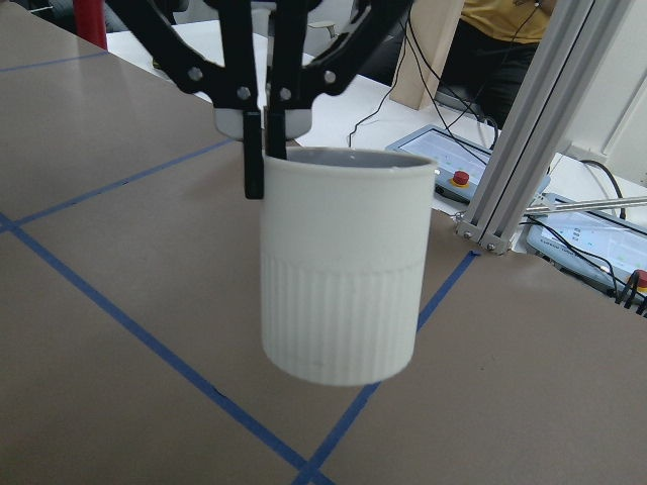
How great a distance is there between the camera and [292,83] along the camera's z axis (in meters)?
0.207

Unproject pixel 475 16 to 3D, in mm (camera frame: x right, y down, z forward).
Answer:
(462, -688, 1431)

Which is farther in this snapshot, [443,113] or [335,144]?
[443,113]

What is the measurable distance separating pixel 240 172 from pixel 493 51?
110.9 centimetres

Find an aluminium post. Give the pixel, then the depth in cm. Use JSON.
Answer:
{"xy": [525, 132], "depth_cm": 51.5}

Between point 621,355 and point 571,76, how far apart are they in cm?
29.6

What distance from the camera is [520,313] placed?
0.520 m

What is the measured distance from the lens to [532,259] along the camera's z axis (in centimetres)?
60.2

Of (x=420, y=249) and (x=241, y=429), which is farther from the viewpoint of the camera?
(x=241, y=429)

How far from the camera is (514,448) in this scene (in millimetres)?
388

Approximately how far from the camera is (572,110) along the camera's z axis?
1.576ft

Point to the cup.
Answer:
[341,274]

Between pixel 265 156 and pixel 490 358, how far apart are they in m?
0.343

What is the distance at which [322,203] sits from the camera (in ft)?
0.720

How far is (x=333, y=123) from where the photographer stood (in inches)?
43.25

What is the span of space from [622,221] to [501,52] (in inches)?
30.27

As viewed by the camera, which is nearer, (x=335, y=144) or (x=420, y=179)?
(x=420, y=179)

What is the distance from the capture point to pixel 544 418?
0.416m

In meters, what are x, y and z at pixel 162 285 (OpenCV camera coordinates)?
(-0.161, 0.044, 0.464)
